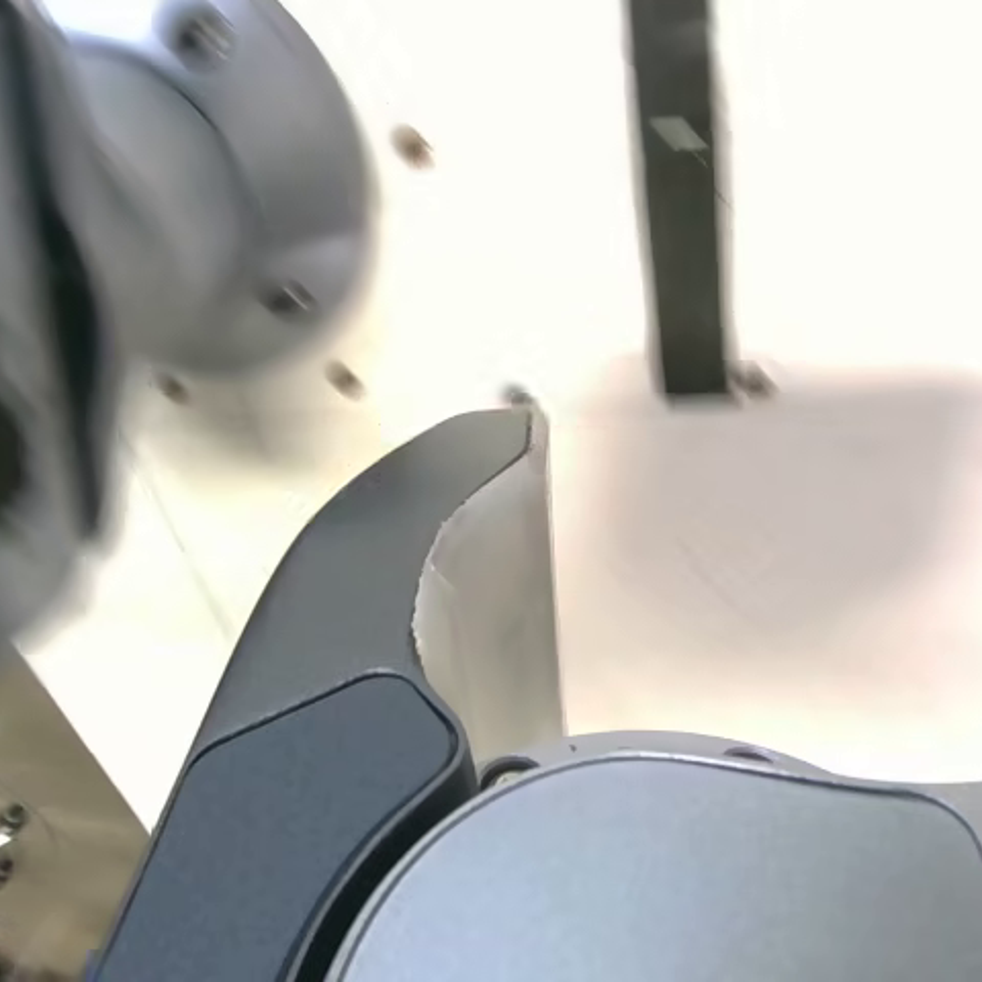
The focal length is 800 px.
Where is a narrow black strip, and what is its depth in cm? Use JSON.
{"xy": [678, 203], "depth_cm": 18.7}
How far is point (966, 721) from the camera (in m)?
0.264
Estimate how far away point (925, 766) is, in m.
0.280
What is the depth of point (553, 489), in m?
0.242
